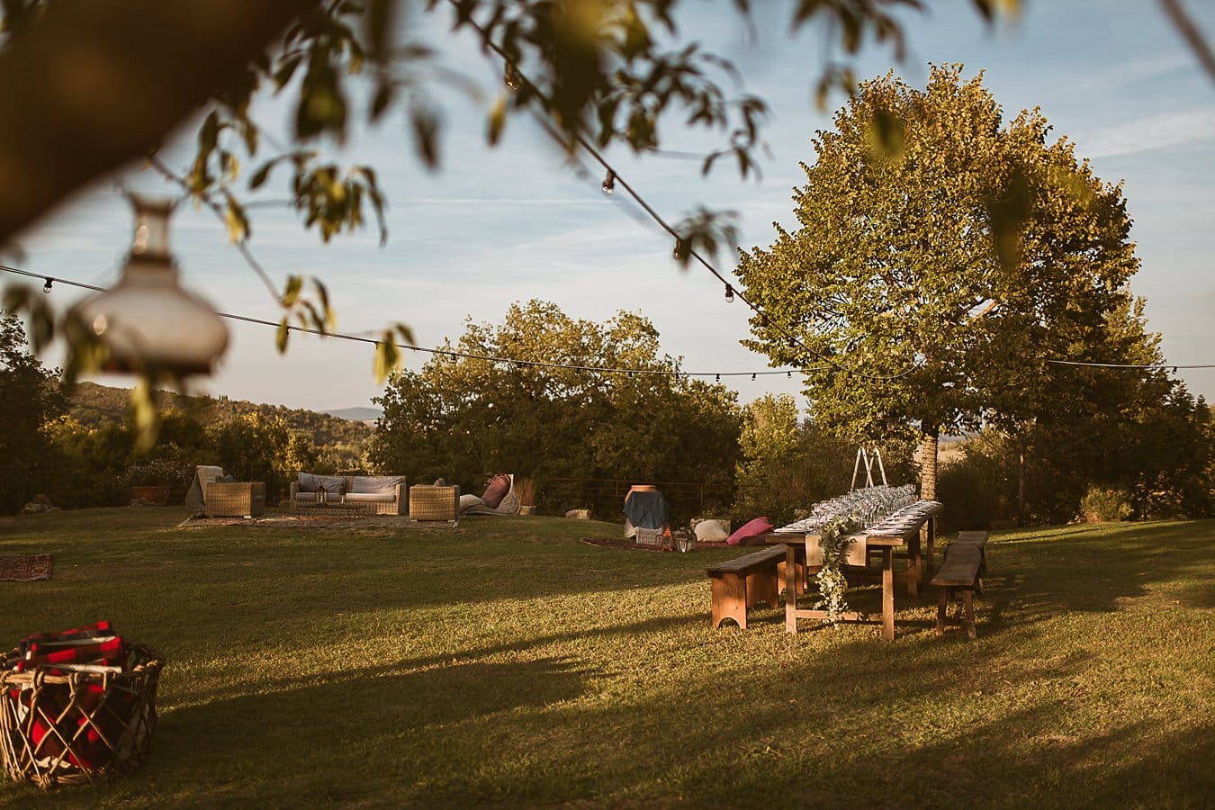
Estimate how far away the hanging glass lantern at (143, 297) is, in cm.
121.9
